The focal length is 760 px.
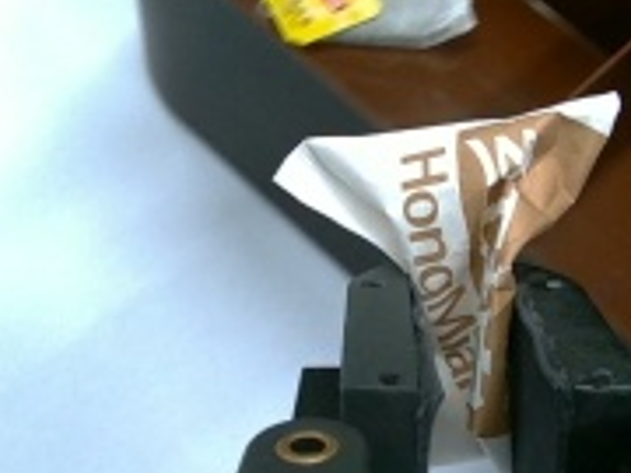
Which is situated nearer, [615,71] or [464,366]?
[464,366]

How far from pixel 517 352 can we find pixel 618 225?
0.488 ft

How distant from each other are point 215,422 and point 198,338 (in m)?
0.022

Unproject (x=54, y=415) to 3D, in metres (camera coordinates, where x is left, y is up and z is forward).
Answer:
(0.060, -0.042, 0.180)

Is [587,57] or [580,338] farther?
[587,57]

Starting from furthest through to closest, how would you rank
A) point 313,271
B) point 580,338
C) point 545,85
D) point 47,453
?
point 545,85 → point 313,271 → point 47,453 → point 580,338

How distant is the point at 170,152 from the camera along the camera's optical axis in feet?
0.716

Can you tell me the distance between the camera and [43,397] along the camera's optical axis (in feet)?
0.597

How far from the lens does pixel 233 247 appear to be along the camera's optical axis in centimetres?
20.6

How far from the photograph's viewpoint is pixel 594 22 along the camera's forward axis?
0.251 meters

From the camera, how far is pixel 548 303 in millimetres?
90

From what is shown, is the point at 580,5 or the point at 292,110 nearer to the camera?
the point at 292,110

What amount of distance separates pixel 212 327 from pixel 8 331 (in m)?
0.048

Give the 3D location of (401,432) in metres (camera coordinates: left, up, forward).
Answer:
(-0.009, -0.020, 0.075)

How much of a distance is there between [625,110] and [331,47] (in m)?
0.097

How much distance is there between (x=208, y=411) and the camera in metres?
0.183

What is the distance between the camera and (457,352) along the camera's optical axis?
95 millimetres

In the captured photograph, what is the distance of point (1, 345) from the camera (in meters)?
0.187

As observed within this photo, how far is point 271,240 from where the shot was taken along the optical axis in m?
0.208

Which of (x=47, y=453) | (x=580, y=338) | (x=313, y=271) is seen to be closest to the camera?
(x=580, y=338)

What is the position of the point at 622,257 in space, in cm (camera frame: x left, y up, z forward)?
(-9.0, -0.6, 21.5)

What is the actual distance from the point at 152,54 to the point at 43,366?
0.288 feet

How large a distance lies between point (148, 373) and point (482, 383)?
114 mm
